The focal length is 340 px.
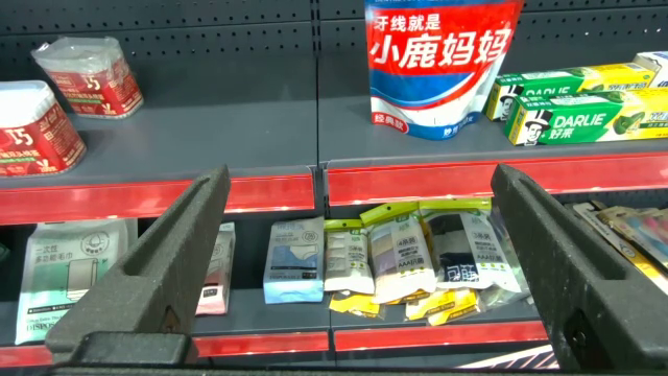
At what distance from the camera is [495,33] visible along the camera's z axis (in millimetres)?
333

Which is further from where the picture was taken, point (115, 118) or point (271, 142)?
point (115, 118)

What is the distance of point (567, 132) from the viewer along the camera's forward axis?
375 mm

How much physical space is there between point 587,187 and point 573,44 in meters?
0.335

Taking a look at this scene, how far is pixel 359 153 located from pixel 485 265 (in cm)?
40.1

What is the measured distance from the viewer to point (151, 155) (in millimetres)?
398

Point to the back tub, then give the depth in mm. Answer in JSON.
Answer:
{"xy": [90, 72], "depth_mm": 409}

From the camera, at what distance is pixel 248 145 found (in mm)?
404

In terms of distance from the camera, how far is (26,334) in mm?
643

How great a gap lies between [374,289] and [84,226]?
0.599 m

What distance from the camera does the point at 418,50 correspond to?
1.086 ft

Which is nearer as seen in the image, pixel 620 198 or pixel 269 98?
pixel 269 98

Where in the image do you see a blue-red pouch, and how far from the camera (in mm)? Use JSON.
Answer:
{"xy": [444, 63], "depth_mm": 340}

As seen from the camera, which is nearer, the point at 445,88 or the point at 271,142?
the point at 445,88

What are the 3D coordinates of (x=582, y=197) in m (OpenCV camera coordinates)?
(0.609, 0.029, 0.869)

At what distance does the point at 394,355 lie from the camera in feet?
2.364

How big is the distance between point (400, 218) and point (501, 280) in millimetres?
232

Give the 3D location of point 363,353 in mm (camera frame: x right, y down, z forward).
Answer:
(57, 340, 713)

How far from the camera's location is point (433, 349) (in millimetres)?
715
